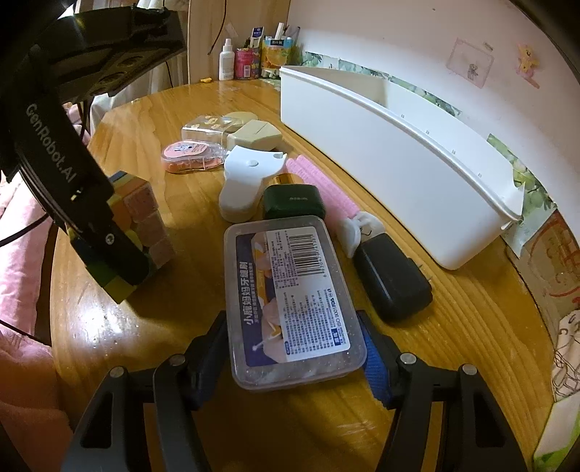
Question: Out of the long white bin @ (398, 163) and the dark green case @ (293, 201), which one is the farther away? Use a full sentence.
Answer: Between the dark green case @ (293, 201) and the long white bin @ (398, 163), the one that lies farther from the camera is the long white bin.

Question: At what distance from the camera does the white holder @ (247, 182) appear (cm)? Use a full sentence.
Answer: The z-distance from the camera to the white holder @ (247, 182) is 16.2 cm.

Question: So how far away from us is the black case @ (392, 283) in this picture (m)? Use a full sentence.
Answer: The black case @ (392, 283) lies at roughly 0.122 m from the camera.

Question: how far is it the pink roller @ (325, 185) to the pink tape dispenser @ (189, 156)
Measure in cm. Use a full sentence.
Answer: A string stretched from the pink roller @ (325, 185) to the pink tape dispenser @ (189, 156) would measure 13.0 cm.

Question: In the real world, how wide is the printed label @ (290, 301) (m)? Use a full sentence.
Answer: The real width of the printed label @ (290, 301) is roughly 0.044 m.

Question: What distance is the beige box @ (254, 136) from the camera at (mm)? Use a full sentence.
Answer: The beige box @ (254, 136) sits 197 mm from the camera.

